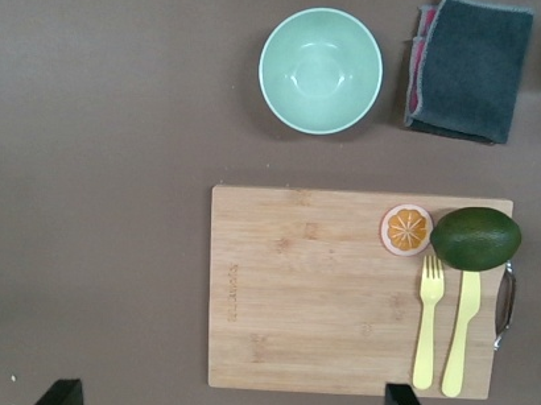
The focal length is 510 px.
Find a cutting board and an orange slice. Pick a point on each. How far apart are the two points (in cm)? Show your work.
Cutting board: pixel (314, 306), depth ≈ 57.8 cm
Orange slice: pixel (405, 226), depth ≈ 55.6 cm
Offset in the image plane ≈ 13.4 cm
Depth offset = 57.8 − 55.6 = 2.2 cm
Straight-line distance = √(offset in the image plane² + depth offset²) = √(13.4² + 2.2²) = 13.6 cm
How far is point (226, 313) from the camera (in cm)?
58.2
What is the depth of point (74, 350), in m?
0.61
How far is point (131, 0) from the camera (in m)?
0.54
